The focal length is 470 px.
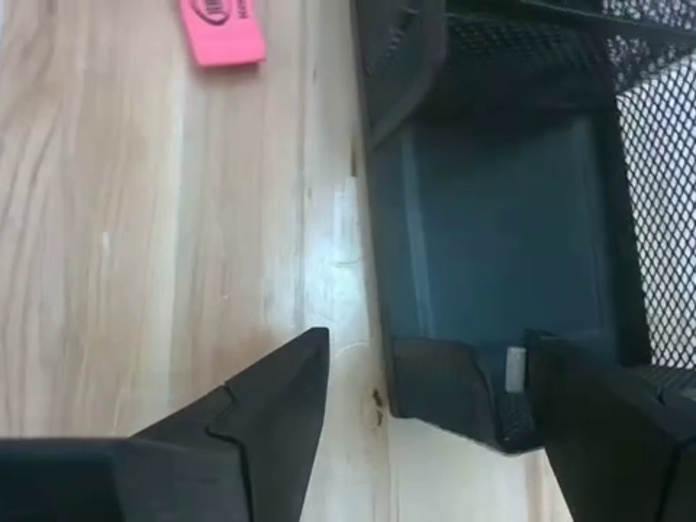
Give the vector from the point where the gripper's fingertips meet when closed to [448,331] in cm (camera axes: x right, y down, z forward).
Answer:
(1.4, 0.3, 4.2)

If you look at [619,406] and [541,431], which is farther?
[541,431]

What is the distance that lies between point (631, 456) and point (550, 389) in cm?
2.4

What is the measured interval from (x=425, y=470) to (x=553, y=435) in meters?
0.07

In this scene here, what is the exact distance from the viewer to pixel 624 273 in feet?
0.56

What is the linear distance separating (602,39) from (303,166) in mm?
96

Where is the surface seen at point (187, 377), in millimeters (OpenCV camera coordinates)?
(-42, 31, 128)

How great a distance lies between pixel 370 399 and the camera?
142mm

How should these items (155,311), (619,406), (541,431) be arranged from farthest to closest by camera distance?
(155,311), (541,431), (619,406)

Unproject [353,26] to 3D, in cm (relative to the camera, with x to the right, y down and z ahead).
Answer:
(0.2, -7.7, 15.6)

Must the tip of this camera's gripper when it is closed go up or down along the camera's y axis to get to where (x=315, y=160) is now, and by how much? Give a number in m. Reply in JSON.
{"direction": "up", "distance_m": 0.050}

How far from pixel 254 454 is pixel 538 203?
141 millimetres

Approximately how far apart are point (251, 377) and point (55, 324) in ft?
0.23

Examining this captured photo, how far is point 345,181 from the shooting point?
149 millimetres

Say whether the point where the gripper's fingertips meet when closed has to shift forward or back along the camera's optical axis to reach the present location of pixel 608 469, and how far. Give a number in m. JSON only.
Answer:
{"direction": "back", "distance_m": 0.038}

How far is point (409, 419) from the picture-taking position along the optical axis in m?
0.14

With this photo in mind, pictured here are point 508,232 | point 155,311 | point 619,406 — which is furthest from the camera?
point 508,232

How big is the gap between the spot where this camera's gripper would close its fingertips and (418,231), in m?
0.05

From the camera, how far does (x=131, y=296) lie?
5.00 inches

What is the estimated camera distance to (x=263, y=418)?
0.07m

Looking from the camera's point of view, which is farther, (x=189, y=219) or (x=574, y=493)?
(x=189, y=219)

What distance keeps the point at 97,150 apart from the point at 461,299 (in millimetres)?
114

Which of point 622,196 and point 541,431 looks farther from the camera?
point 622,196

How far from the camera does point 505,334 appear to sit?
0.16 meters

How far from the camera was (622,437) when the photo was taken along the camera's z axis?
6.6 centimetres

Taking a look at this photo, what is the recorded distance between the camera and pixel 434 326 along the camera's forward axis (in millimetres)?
149

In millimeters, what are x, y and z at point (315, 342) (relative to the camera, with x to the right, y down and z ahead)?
(-6, 17, 96)
